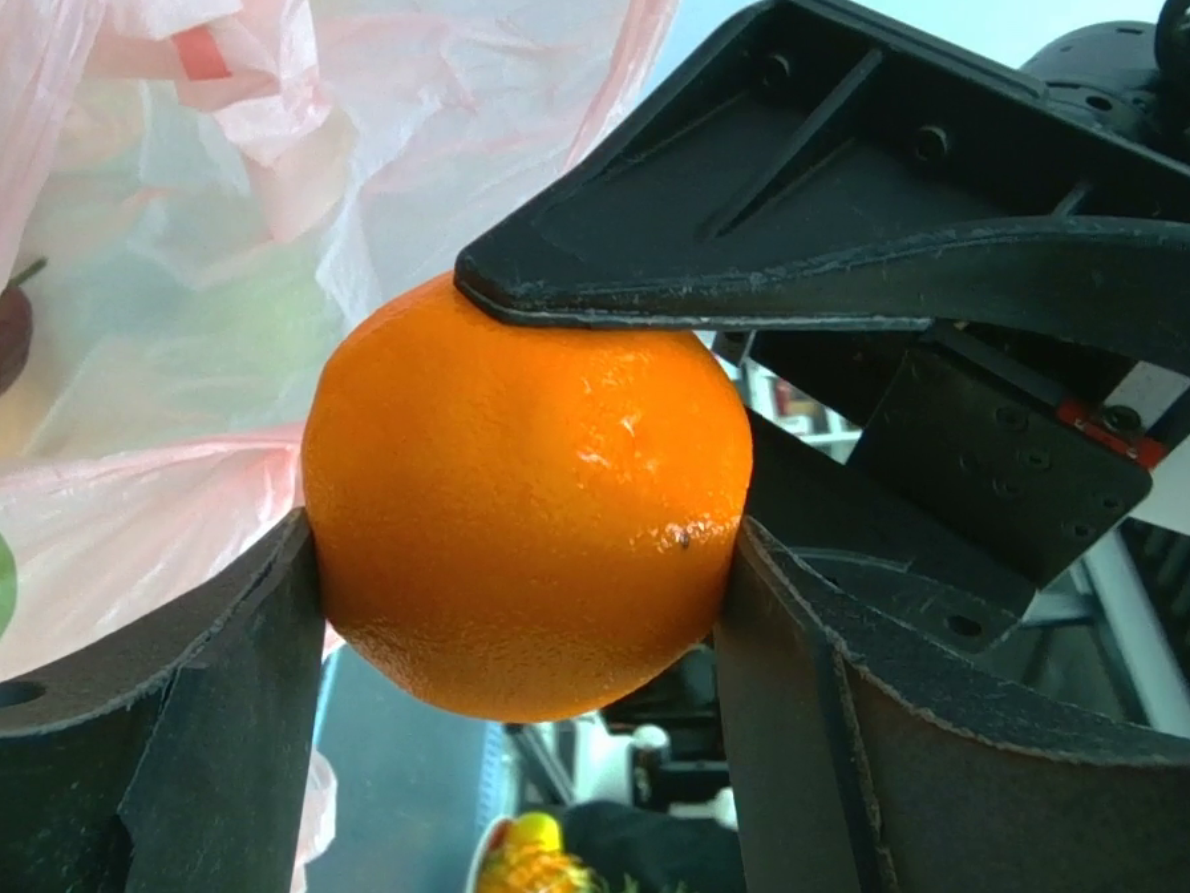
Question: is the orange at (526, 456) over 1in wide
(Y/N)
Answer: Y

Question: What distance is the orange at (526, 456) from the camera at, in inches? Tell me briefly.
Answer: Approximately 4.5in.

